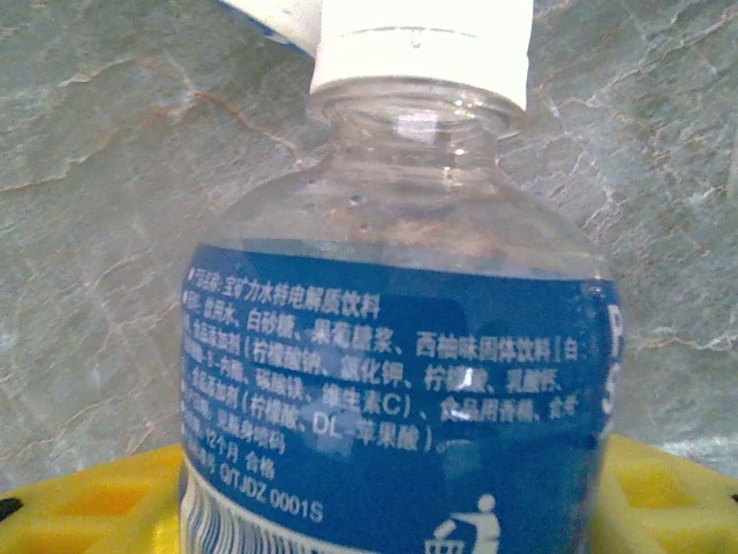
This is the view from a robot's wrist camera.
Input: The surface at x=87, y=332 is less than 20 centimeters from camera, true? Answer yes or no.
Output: yes
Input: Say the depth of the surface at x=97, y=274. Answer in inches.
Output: 5.1 inches
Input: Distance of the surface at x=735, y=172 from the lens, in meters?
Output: 0.095 meters
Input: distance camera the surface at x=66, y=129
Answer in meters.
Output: 0.128 meters
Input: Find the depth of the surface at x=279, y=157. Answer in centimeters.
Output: 11.5 centimeters
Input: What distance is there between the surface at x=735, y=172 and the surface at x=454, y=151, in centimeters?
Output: 6.6 centimeters
